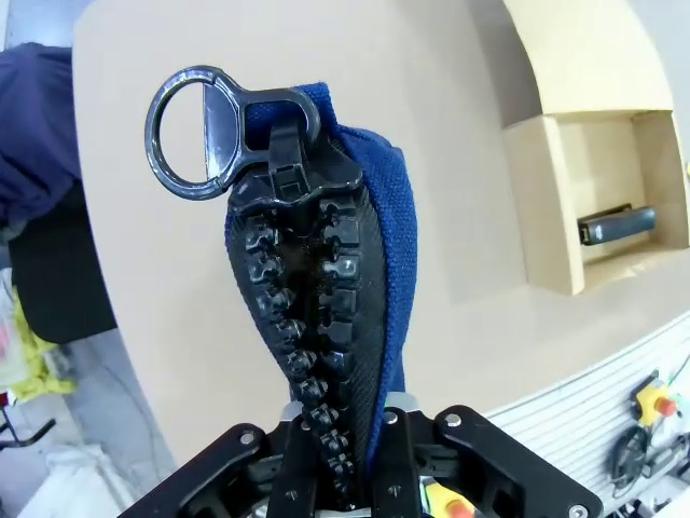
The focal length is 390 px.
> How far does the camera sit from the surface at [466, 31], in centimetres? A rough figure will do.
38 cm
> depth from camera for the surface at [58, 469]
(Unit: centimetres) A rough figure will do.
110 cm
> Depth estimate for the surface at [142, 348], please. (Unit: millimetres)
373 mm
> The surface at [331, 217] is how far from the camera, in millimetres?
87 mm
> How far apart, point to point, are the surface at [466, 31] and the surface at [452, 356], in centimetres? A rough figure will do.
38 cm
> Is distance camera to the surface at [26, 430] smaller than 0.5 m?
no
